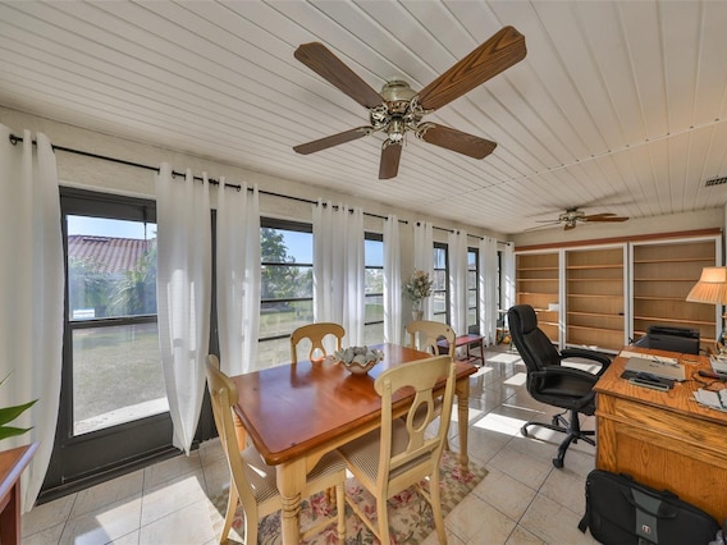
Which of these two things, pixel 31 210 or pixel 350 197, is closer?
pixel 31 210

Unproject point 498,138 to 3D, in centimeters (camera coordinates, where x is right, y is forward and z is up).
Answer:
(98, 205, 97)

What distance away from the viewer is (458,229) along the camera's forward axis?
500cm

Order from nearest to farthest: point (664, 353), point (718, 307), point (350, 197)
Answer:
1. point (664, 353)
2. point (350, 197)
3. point (718, 307)

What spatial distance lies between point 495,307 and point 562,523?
171 inches

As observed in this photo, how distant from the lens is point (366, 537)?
1560 millimetres

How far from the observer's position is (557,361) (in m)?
2.76

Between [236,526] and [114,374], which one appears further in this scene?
[114,374]

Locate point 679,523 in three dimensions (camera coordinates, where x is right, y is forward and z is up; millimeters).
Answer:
(1418, 1270, -1130)

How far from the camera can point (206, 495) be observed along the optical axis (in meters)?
1.87

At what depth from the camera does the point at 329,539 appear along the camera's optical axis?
155cm

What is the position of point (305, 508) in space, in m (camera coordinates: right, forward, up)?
(-0.37, 1.79, -1.51)

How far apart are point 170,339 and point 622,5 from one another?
306cm

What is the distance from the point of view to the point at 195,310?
2.22 m

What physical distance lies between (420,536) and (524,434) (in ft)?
4.92

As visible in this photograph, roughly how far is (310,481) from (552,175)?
10.6ft

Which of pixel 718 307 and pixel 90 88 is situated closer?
pixel 90 88

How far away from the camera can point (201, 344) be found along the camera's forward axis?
2225 mm

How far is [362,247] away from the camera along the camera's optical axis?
3267 millimetres

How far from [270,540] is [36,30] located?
2636 millimetres

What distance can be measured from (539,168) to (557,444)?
2435 millimetres

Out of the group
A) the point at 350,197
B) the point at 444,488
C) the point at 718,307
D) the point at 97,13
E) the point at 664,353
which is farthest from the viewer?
the point at 718,307

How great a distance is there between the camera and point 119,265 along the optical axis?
2130 mm
